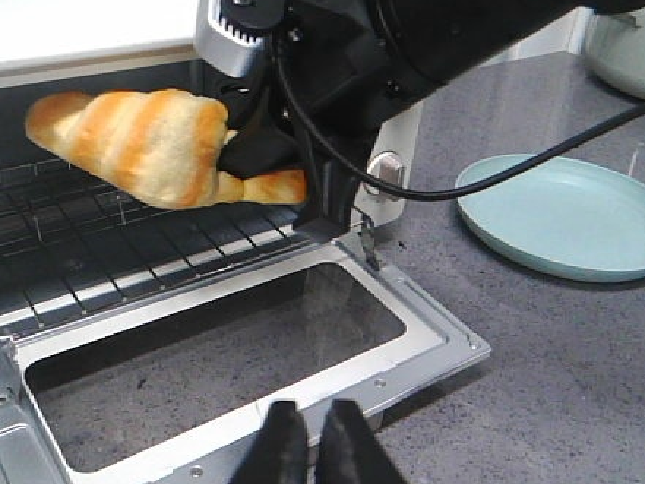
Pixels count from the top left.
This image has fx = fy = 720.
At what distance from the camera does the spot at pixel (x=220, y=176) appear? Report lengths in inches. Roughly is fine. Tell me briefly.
That's 16 inches.

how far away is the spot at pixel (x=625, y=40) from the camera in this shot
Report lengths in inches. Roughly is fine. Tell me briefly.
Around 36 inches.

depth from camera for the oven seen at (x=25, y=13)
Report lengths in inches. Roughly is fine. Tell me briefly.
I'd say 15 inches.

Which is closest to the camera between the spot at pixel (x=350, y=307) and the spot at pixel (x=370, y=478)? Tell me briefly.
Pretty sure it's the spot at pixel (x=370, y=478).

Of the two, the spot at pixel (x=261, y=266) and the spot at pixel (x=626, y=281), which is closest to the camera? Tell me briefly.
The nearer one is the spot at pixel (x=261, y=266).

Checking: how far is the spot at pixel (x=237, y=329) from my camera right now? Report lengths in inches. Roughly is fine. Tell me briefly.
The camera is 20 inches from the spot at pixel (x=237, y=329).

